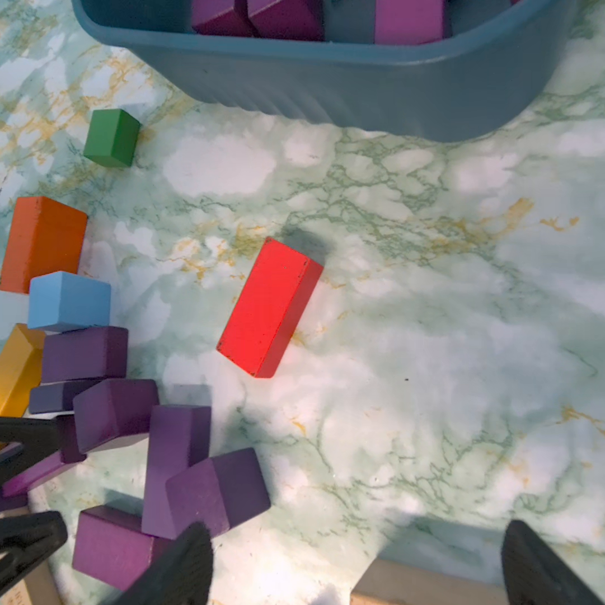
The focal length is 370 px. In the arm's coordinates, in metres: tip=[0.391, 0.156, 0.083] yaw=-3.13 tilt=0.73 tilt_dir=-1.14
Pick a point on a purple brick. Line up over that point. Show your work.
Purple brick: at (219, 495)
Going straight down, the gripper lands at: (405, 486)
Offset right in the picture ≈ -0.074 m
Offset up in the picture ≈ -0.004 m
Picture right, in the arm's axes = (cos(yaw), sin(yaw)) = (cos(-3.13), sin(-3.13)) = (-1.000, -0.012)
Picture up, in the arm's axes = (-sin(yaw), cos(yaw)) = (0.012, -1.000)
Move = offset right × picture right + offset up × picture up = -0.074 × (-1.000, -0.012) + (-0.004) × (0.012, -1.000) = (0.074, 0.005) m
New position = tip + move = (0.391, 0.156) + (0.074, 0.005) = (0.465, 0.161) m
Distance to move = √(0.074² + 0.005²) = 0.074 m
Already lined up (within 0.02 m)? 0.074 ≥ 0.02, so no
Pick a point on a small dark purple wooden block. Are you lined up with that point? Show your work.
Small dark purple wooden block: at (115, 407)
Going straight down, the gripper lands at: (405, 486)
Offset right in the picture ≈ -0.144 m
Offset up in the picture ≈ 0.031 m
Picture right, in the arm's axes = (cos(yaw), sin(yaw)) = (cos(-3.13), sin(-3.13)) = (-1.000, -0.012)
Picture up, in the arm's axes = (-sin(yaw), cos(yaw)) = (0.012, -1.000)
Move = offset right × picture right + offset up × picture up = -0.144 × (-1.000, -0.012) + 0.031 × (0.012, -1.000) = (0.144, -0.029) m
New position = tip + move = (0.391, 0.156) + (0.144, -0.029) = (0.535, 0.127) m
Distance to move = √(0.144² + (-0.029)²) = 0.147 m
Lined up (within 0.02 m)? 0.147 ≥ 0.02, so no
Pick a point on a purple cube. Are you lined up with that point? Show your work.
Purple cube: at (115, 551)
Going straight down, the gripper lands at: (405, 486)
Offset right in the picture ≈ -0.152 m
Offset up in the picture ≈ -0.039 m
Picture right, in the arm's axes = (cos(yaw), sin(yaw)) = (cos(-3.13), sin(-3.13)) = (-1.000, -0.012)
Picture up, in the arm's axes = (-sin(yaw), cos(yaw)) = (0.012, -1.000)
Move = offset right × picture right + offset up × picture up = -0.152 × (-1.000, -0.012) + (-0.039) × (0.012, -1.000) = (0.152, 0.041) m
New position = tip + move = (0.391, 0.156) + (0.152, 0.041) = (0.543, 0.197) m
Distance to move = √(0.152² + 0.041²) = 0.157 m
Lined up (within 0.02 m)? 0.157 ≥ 0.02, so no
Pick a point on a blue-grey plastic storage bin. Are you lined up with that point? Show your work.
Blue-grey plastic storage bin: at (443, 92)
Going straight down, the gripper lands at: (405, 486)
Offset right in the picture ≈ 0.027 m
Offset up in the picture ≈ 0.132 m
Picture right, in the arm's axes = (cos(yaw), sin(yaw)) = (cos(-3.13), sin(-3.13)) = (-1.000, -0.012)
Picture up, in the arm's axes = (-sin(yaw), cos(yaw)) = (0.012, -1.000)
Move = offset right × picture right + offset up × picture up = 0.027 × (-1.000, -0.012) + 0.132 × (0.012, -1.000) = (-0.025, -0.132) m
New position = tip + move = (0.391, 0.156) + (-0.025, -0.132) = (0.366, 0.024) m
Distance to move = √((-0.025)² + (-0.132)²) = 0.134 m
Lined up (within 0.02 m)? 0.134 ≥ 0.02, so no
